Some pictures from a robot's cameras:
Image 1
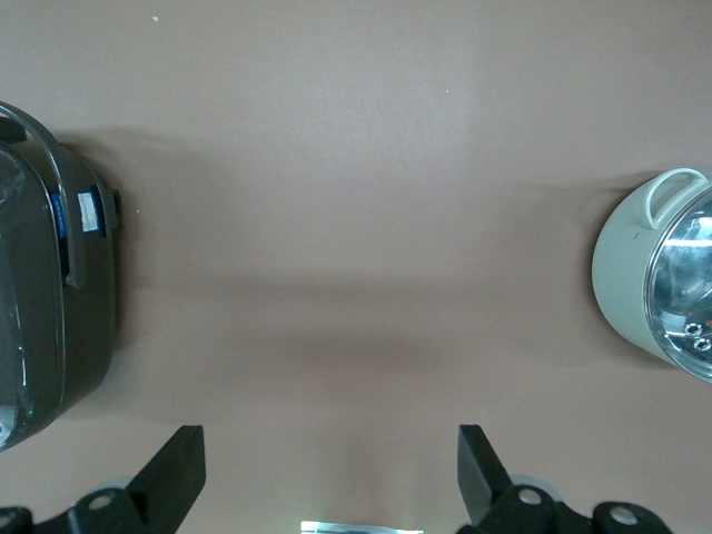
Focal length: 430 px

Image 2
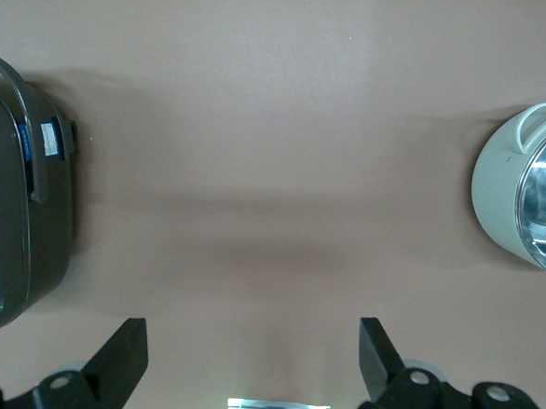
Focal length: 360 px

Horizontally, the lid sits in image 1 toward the left.
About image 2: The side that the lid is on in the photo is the left.
